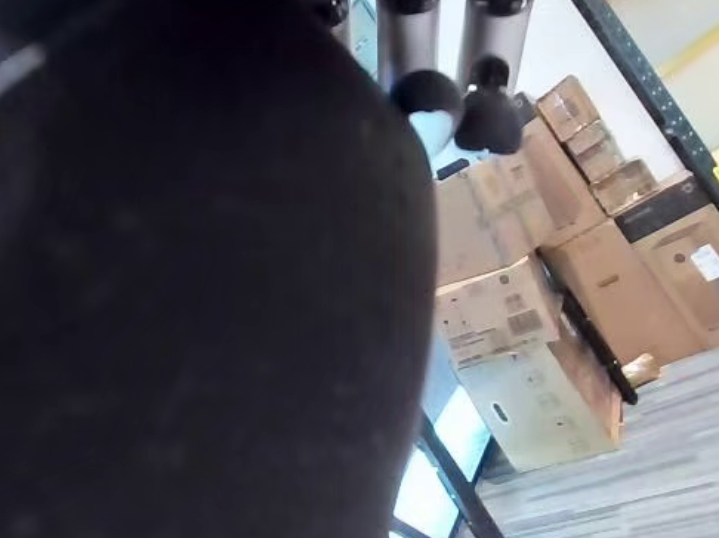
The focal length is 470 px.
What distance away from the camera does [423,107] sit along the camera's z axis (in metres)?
0.09

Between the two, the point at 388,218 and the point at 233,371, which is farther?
the point at 388,218

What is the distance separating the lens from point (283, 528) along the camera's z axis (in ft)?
0.17

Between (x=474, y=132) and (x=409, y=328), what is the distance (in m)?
0.06

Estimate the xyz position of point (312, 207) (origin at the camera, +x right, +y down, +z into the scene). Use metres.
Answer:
(-0.006, -0.008, 0.061)

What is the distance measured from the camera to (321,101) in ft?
0.20

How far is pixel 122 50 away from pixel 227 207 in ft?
0.06

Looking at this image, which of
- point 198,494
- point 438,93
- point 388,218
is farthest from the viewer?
point 438,93

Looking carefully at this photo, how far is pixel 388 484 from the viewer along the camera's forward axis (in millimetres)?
64

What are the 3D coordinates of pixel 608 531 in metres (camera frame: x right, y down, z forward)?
(0.733, 0.773, 1.394)

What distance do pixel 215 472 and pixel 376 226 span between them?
0.04 m

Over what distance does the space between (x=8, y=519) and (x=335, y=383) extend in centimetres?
3.4

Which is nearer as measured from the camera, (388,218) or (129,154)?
(129,154)

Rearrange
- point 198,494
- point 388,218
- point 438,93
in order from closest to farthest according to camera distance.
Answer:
point 198,494, point 388,218, point 438,93

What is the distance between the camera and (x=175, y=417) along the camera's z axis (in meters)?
0.05

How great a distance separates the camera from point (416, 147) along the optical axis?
7.7cm

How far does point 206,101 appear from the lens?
0.05 meters

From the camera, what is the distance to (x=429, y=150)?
95 millimetres

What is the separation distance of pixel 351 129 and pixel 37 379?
0.05 meters

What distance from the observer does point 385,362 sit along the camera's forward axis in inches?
2.39

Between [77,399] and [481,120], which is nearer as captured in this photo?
[77,399]

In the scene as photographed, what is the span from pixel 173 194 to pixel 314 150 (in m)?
0.02

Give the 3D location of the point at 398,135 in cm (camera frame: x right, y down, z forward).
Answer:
(0.6, -2.1, 7.3)
